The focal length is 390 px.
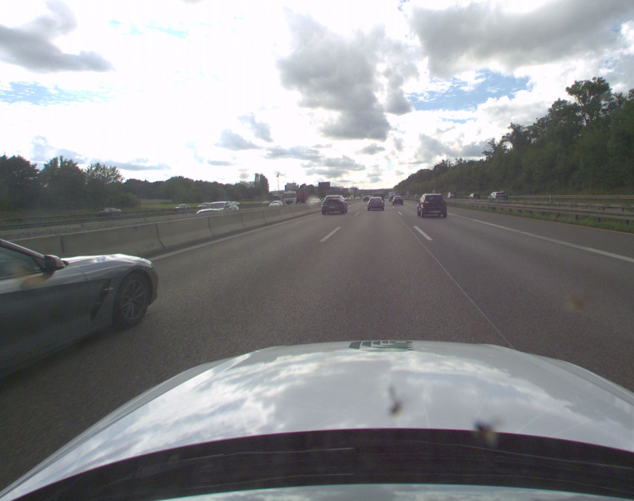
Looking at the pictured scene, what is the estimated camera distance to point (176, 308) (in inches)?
234

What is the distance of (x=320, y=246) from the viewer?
39.5ft

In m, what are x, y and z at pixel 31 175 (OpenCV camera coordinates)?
(-38.21, -10.49, 58.35)

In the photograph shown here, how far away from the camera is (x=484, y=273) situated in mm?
7096

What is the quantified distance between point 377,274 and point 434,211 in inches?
715

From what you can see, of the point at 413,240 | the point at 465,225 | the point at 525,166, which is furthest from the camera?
the point at 525,166

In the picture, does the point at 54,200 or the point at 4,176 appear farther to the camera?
the point at 54,200

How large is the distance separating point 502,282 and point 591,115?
73.1 metres

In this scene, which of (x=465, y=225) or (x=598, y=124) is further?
(x=598, y=124)

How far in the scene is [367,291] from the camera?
20.7ft

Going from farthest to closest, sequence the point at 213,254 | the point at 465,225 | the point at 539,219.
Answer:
1. the point at 539,219
2. the point at 465,225
3. the point at 213,254

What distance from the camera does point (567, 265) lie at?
7.48 metres

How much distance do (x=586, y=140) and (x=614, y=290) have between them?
4908 cm

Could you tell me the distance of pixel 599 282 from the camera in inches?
235

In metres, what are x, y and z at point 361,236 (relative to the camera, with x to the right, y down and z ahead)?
(1.78, -0.54, 14.71)

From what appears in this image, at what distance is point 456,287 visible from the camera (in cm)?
619

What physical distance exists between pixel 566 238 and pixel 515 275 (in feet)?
22.1

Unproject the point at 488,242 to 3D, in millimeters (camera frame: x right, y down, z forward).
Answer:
(5357, -194, 11392)

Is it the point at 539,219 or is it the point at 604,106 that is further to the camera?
the point at 604,106

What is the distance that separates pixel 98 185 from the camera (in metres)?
75.3

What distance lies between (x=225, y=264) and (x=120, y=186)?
74489 mm

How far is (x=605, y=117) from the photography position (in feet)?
161

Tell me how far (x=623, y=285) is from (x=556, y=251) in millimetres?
3760
